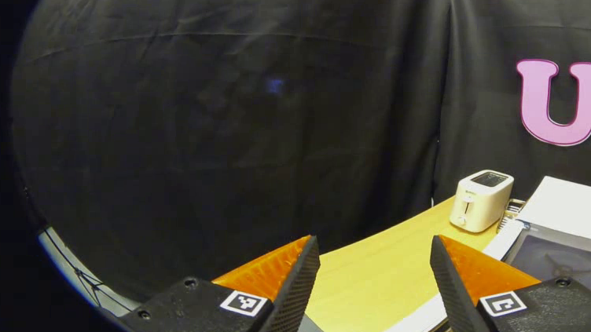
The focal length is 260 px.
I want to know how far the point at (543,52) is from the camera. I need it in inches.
15.5 in
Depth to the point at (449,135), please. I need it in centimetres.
80.8 cm
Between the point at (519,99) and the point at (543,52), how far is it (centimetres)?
20.3 cm
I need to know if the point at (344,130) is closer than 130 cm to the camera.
yes
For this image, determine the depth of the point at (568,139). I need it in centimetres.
39.4 cm
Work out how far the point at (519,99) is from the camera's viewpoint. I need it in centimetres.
53.3 cm
